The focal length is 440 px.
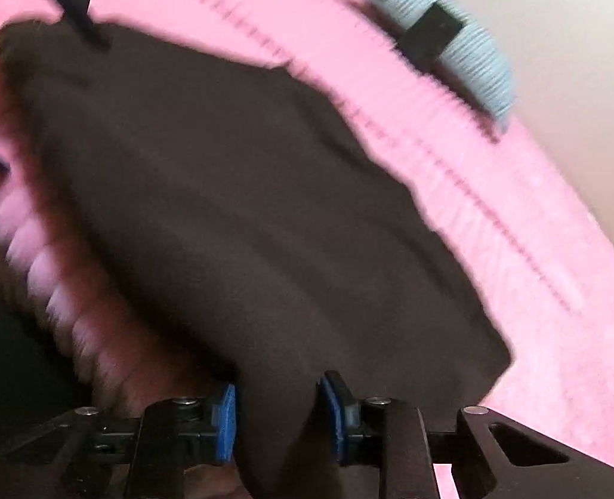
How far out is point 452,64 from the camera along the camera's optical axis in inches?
31.59

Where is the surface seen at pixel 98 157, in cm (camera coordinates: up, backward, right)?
(4.0, -17.5, -8.9)

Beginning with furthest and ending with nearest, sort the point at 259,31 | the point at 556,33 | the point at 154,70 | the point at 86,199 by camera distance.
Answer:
1. the point at 556,33
2. the point at 259,31
3. the point at 154,70
4. the point at 86,199

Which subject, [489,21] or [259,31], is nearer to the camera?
[259,31]

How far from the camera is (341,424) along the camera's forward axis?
0.321 ft

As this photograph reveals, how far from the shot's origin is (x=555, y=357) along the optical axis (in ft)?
1.56

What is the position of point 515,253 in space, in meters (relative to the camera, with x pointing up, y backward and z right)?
(-0.003, -0.558, 0.282)

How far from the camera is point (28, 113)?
0.580 feet

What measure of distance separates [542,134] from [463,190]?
103.2 cm

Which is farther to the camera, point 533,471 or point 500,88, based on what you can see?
point 500,88

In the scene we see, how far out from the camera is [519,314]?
0.47 meters

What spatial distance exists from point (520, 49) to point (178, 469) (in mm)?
1557

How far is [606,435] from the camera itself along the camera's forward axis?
47.7 centimetres

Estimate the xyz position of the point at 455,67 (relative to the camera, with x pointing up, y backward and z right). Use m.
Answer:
(0.362, -0.804, 0.298)

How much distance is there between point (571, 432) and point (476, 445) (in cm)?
46.7

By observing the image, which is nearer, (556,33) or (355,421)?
(355,421)

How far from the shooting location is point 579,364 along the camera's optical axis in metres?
0.52

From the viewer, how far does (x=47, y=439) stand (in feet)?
0.23

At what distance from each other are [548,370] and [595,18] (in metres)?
1.26

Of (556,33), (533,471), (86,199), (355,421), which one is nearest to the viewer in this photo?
(533,471)

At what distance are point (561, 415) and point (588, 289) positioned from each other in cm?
41.4

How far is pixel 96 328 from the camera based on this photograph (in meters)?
0.18
